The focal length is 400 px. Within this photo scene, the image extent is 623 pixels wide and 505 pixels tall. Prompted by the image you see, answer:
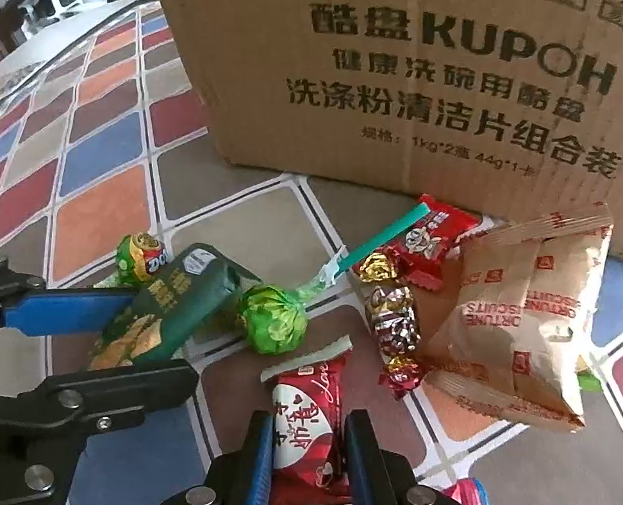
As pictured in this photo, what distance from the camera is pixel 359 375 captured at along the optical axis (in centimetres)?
13.6

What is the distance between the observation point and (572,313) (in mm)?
94

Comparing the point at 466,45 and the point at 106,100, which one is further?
the point at 106,100

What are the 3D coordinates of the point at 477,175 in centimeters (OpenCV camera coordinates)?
(6.8, -3.4, 15.2)

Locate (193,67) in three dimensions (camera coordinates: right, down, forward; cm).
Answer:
(-5.1, -8.4, 15.7)

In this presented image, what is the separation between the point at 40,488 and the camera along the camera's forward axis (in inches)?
2.22

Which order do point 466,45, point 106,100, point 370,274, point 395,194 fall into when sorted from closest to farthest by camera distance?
point 466,45 < point 370,274 < point 395,194 < point 106,100

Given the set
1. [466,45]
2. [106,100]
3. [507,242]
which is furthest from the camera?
[106,100]

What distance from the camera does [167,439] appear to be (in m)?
0.129

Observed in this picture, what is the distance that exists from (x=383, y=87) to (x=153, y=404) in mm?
135

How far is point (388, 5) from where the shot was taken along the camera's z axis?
107mm

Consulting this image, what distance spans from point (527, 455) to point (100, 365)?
0.516 ft

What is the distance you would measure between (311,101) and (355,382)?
0.366 feet

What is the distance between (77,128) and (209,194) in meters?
0.189

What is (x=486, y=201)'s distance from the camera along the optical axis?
16.1 cm

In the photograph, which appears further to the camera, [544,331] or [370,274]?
[370,274]

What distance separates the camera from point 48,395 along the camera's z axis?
0.264 feet

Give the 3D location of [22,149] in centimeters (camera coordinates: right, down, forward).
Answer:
(-27.5, -11.3, 30.0)

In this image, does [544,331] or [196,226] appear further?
[196,226]

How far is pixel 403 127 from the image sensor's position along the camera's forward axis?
0.148m

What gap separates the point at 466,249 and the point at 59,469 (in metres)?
0.150

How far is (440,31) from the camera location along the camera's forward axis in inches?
4.26

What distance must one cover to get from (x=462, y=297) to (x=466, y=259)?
0.091 feet
